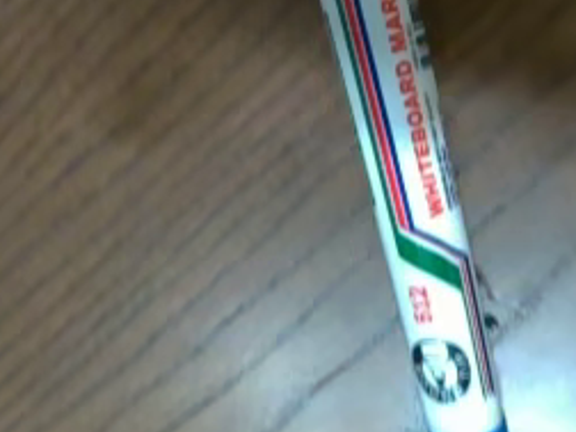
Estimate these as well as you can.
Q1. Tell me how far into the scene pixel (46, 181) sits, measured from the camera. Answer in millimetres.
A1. I'd estimate 148mm.

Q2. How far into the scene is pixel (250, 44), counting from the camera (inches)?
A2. About 5.3in from the camera.

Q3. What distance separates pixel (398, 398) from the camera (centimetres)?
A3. Pixel (398, 398) sits about 15.0cm away.

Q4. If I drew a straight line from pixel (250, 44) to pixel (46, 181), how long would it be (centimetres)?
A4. Around 4.9cm.

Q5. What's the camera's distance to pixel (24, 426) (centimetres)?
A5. It's roughly 16.7cm from the lens.

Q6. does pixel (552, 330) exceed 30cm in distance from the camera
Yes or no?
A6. No.

